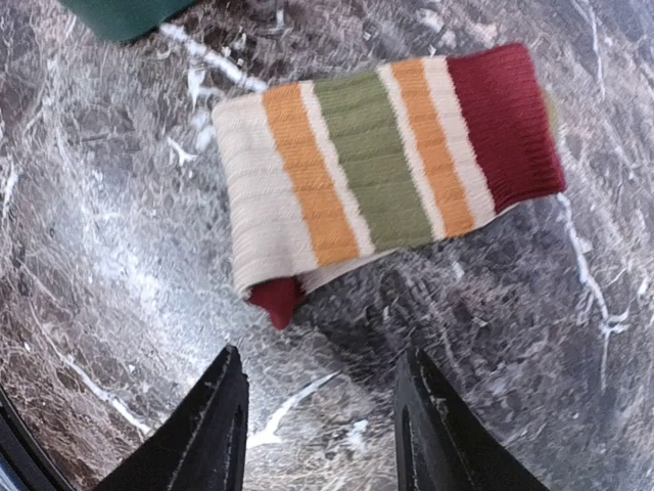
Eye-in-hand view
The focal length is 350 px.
In camera coordinates, the point at (455, 236) has a depth of 16 cm.
The direct distance between the point at (558, 244) and the point at (224, 224) works out to 18 cm.
The point at (190, 145) is at a depth of 15 cm.
The actual distance between the point at (190, 145) and the point at (455, 236) is close to 13 cm.
The point at (305, 97) sits 14 cm from the camera.
Relative to the camera, the point at (224, 224) sits at a depth of 15 cm.
